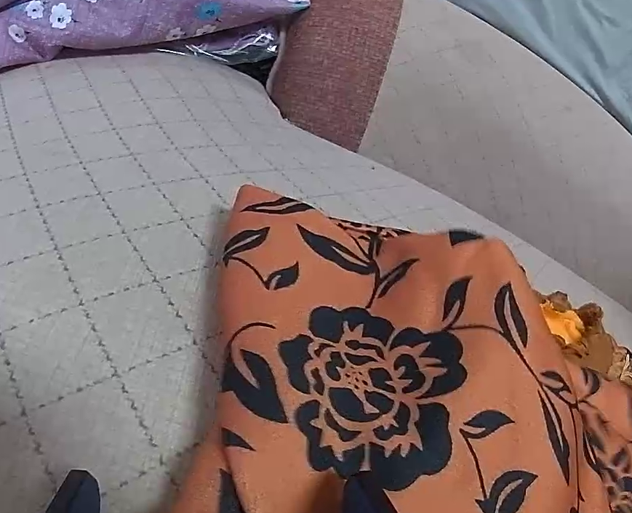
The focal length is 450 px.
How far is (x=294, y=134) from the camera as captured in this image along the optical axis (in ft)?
1.228

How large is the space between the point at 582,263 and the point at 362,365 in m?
0.468

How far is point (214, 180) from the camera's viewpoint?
0.832ft

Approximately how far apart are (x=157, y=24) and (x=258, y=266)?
0.316m

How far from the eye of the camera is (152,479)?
111mm

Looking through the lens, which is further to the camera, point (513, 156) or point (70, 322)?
point (513, 156)

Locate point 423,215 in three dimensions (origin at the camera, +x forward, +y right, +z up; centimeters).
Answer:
(34.9, 8.7, 3.5)

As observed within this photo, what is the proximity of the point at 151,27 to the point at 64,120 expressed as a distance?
0.169 metres

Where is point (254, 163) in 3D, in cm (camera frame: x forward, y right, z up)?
(28.9, -3.8, 6.2)

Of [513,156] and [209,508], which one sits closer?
[209,508]

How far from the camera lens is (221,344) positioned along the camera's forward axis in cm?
16.3

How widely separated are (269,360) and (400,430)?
0.048 m

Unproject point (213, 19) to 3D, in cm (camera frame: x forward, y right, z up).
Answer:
(39.3, -8.6, 24.4)

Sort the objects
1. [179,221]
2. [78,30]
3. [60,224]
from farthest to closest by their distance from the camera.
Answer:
1. [78,30]
2. [179,221]
3. [60,224]

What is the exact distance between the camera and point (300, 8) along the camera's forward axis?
43.0 cm

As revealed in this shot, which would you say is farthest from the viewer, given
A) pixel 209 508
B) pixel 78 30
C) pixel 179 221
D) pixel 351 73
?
pixel 351 73

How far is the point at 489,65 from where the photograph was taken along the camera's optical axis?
0.432 metres

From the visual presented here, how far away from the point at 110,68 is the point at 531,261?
0.421 metres

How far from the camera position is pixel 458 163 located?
17.64 inches

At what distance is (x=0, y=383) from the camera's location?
0.361 ft

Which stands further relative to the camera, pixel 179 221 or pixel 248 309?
pixel 179 221

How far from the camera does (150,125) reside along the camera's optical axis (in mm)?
280

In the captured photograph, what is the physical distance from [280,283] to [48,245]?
0.099 meters
